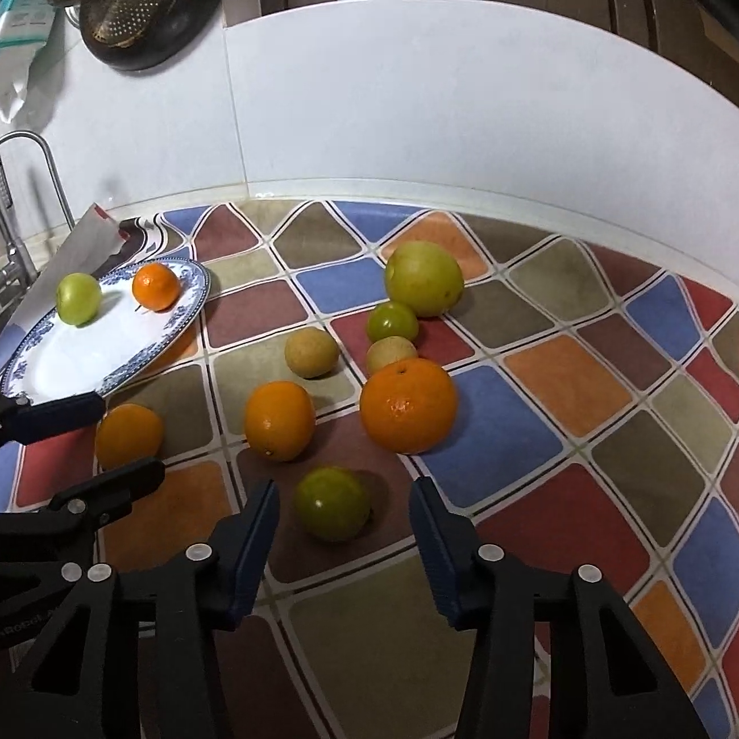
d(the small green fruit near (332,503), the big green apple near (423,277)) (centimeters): 13.9
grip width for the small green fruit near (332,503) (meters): 0.028
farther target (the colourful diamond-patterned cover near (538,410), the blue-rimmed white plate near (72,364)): blue-rimmed white plate
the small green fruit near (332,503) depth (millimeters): 117
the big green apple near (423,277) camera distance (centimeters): 19.3
